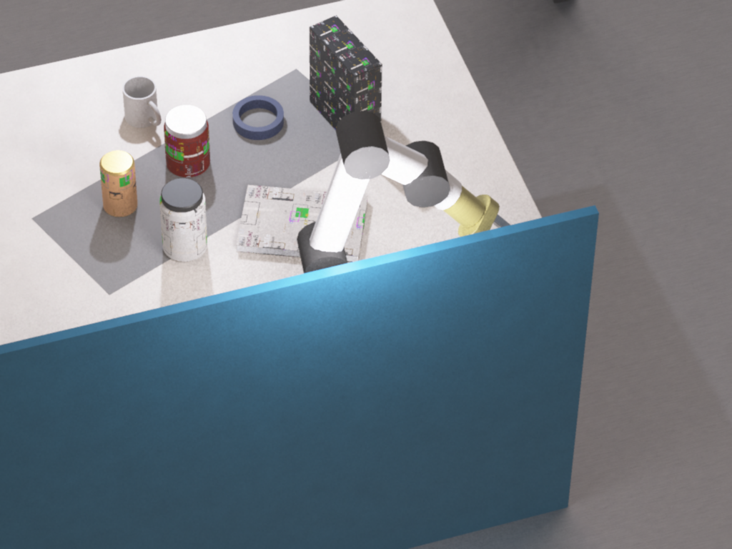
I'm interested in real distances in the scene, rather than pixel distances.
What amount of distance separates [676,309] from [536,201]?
1.417 feet

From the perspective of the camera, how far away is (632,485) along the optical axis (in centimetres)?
561.6

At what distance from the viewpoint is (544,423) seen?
17.517ft

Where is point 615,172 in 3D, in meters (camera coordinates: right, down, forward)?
(0.564, -0.230, 6.206)

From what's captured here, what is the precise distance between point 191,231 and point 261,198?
20.5 cm

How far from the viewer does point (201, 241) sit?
16.842ft

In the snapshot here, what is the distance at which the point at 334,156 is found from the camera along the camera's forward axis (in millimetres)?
5342

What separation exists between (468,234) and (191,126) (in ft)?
2.076

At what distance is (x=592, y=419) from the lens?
5729 millimetres

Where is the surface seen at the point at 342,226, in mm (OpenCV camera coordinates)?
(-41, -84, 4837)

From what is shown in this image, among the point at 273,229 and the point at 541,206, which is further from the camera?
the point at 541,206

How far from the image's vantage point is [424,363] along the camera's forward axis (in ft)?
16.669

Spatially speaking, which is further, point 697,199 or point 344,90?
point 697,199

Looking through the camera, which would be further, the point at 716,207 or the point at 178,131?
the point at 716,207

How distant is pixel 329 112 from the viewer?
17.640 ft

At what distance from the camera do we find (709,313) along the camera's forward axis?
592.8cm

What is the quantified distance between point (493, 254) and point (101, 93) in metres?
0.983
